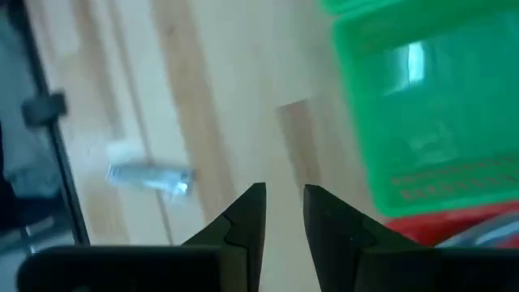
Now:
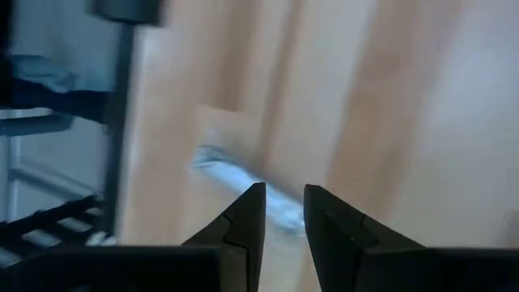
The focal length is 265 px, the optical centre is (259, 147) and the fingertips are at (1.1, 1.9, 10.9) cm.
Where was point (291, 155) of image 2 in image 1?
[162, 147]
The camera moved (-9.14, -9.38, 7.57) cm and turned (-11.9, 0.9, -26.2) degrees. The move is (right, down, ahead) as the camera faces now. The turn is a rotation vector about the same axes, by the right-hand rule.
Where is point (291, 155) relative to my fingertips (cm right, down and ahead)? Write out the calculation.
Match in image 1: (162, 147)
Lens distortion: small
Corrected for the turn = (162, 147) rotated by (11.9, -0.9, 26.2) degrees = (177, 47)
Disparity in x = 177 − 291 = -114 px
Pixels from centre = 177 − 259 = -82 px
Depth = (focal length × move right − pixels from centre × move ahead) / disparity = (265 × (-9.14) − (-82) × 7.57) / (-114) = (-2422.1 − (-620.74)) / (-114) = -1801.36 / (-114) = 15.8 cm
Right of the camera = (x − centre x) × depth / focal length = (291 − 259) × 15.8 / 265 = 1.9 cm
Down from the camera = (y − centre y) × depth / focal length = (155 − 147) × 15.8 / 265 = 0.5 cm
From the fingertips = (right, down, depth) − fingertips = (1.9, 0.5, 15.8) − (1.1, 1.9, 10.9) = (0.8, -1.4, 4.9) cm
Is that point where the fingertips would close? no
